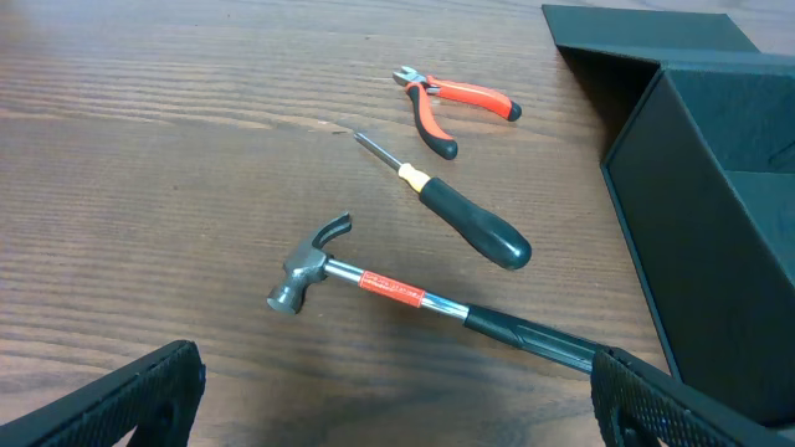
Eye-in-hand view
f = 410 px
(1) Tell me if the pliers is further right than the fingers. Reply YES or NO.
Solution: YES
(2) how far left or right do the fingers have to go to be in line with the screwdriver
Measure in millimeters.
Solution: For the screwdriver: 50 millimetres right.
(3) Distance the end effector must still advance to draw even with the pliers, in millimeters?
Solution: 267 millimetres ahead.
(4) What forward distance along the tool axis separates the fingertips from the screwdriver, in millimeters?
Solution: I'd say 135 millimetres.
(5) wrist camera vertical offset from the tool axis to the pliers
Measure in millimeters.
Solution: 30 millimetres up relative to the gripper axis.
